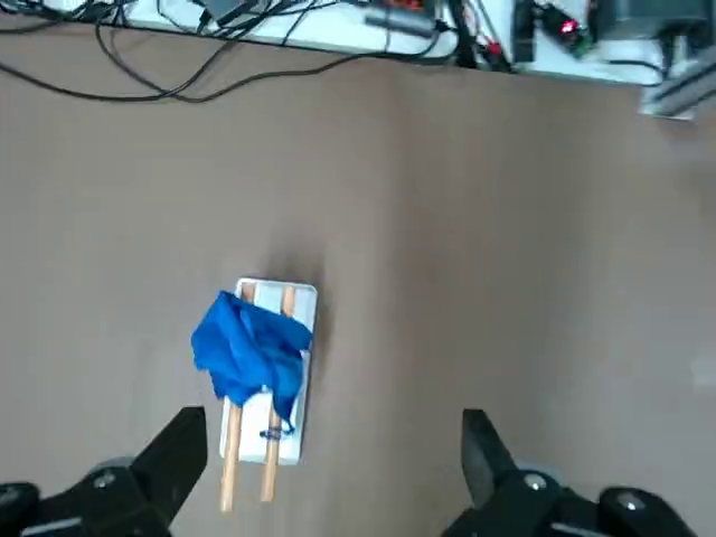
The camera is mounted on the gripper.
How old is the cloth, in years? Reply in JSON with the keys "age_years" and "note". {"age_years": null, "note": "The photo can't show how old the cloth is."}
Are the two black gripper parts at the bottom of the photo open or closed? They look open, set wide apart.
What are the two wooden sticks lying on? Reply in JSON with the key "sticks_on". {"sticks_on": "a white rectangular tray or board"}
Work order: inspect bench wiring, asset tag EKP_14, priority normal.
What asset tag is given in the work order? EKP_14
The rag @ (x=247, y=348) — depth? about 16.0 inches
